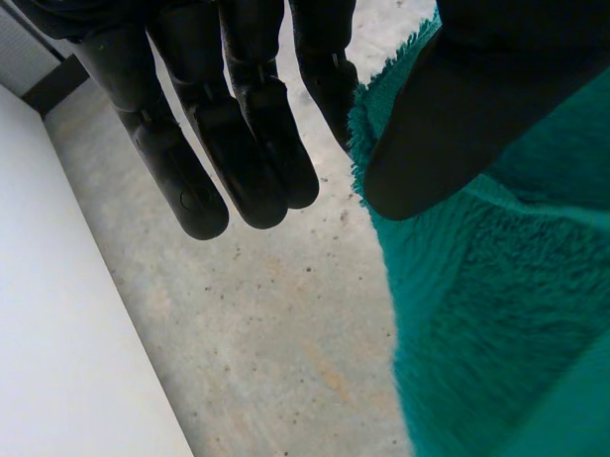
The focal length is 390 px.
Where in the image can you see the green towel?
(485, 319)

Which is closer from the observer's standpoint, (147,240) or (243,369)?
(243,369)

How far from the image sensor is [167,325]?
0.669 meters

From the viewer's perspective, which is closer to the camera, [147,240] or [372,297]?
[372,297]

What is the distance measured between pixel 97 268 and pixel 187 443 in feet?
1.249

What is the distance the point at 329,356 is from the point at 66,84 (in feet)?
3.736

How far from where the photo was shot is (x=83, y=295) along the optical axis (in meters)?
0.644

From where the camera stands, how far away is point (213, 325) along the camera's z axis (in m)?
0.635

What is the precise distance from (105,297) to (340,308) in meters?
0.429

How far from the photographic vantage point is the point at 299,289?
61.0cm

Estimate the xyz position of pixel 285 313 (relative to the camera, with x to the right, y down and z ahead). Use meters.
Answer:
(-0.030, 0.131, 0.599)

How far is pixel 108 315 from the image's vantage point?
663 millimetres

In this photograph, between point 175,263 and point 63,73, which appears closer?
point 175,263

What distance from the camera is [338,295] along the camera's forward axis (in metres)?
0.582

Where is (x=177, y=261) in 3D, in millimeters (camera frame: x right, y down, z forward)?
(-238, 62, 728)

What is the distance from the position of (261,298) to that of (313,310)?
0.093m

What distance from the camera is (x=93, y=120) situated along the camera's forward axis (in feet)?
3.544

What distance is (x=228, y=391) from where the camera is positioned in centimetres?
57.3
